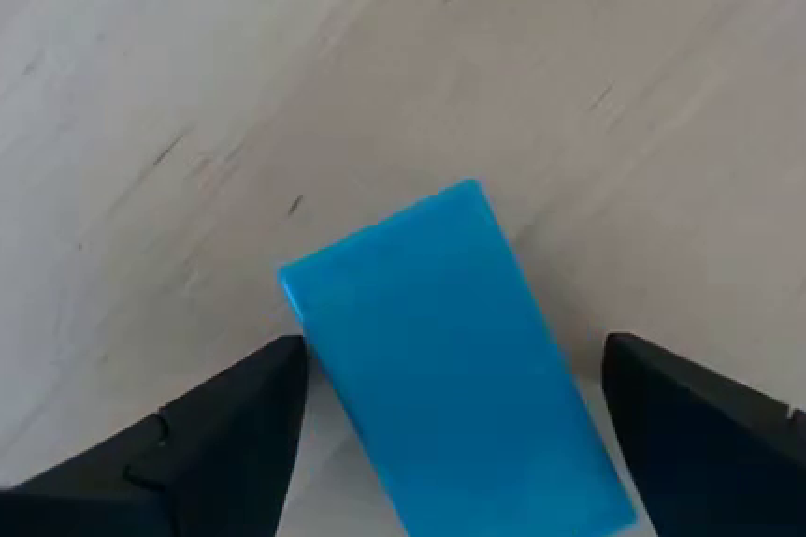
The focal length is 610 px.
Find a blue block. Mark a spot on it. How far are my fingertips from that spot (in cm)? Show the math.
Where the fingertips would meet: pixel (464, 361), depth ≈ 10.9 cm
Blue block: pixel (427, 330), depth ≈ 8.9 cm
Forward = object depth − fingertip depth = 8.9 − 10.9 = -2.0 cm
Right of the fingertips ≈ -0.7 cm
Down from the fingertips ≈ -0.8 cm
Distance = √(forward² + right² + down²) = √((-2.0)² + (-0.7)² + (-0.8)²) = 2.3 cm
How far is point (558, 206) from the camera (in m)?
0.106
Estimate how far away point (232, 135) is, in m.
0.104
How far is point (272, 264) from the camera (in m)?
0.106
